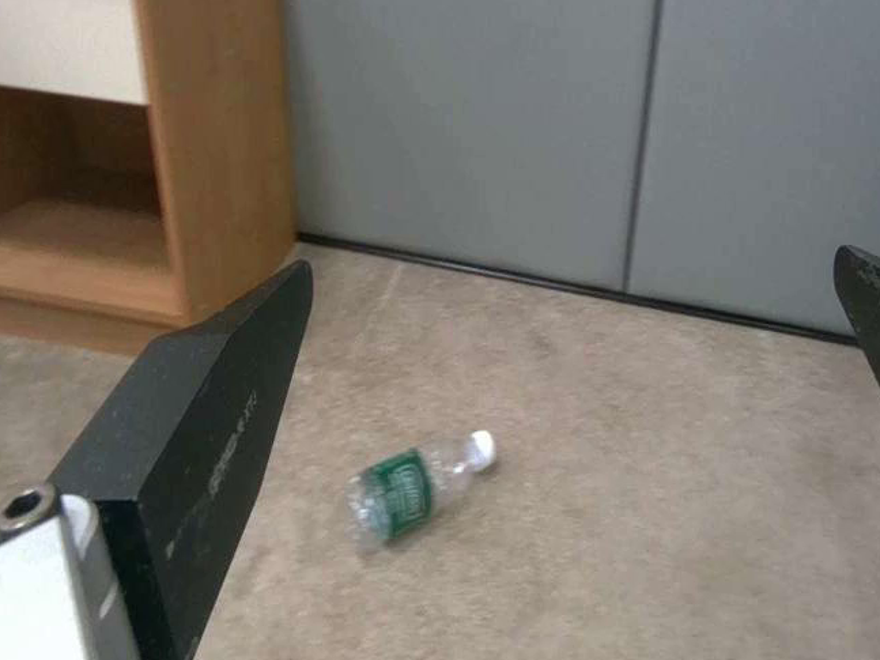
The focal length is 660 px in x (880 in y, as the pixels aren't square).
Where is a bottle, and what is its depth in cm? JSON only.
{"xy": [411, 486], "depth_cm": 67.6}
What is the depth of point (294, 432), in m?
0.78
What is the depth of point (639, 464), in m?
0.79
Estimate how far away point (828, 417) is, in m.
0.88
